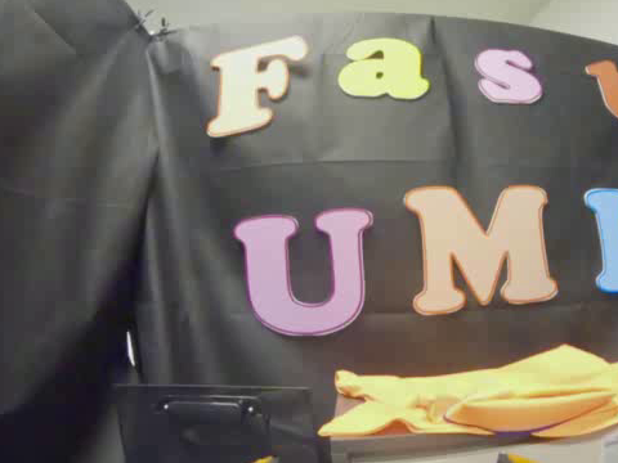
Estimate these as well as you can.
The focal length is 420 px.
(1) Is distance camera to the spot at pixel (x=37, y=225) smaller than 900 mm?
Solution: Yep
(2) Compute the depth of the spot at pixel (x=501, y=61) in camera coordinates. Measure in millimeters.
Solution: 1049 mm
(3) need distance the spot at pixel (x=207, y=118) to the spot at pixel (x=37, y=225)
Measure in millimeters.
Solution: 524 mm
(4) For the spot at pixel (x=305, y=462) and the spot at pixel (x=168, y=170), which is farther from the camera?
Solution: The spot at pixel (x=168, y=170)
(5) Tell me the distance from the viewpoint to the spot at pixel (x=191, y=251). Measure in millimeters.
Solution: 941 mm
